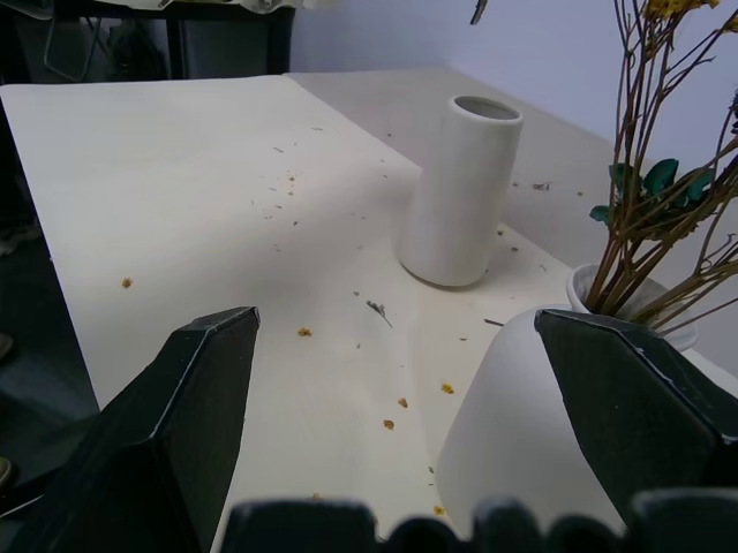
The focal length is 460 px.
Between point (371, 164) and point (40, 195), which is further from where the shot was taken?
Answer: Point (371, 164).
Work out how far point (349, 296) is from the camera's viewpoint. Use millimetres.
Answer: 350 mm.
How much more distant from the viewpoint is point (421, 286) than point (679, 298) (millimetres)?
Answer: 209 mm.
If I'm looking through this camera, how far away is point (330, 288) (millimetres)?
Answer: 354 mm.
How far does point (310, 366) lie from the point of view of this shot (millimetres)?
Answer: 292 mm.
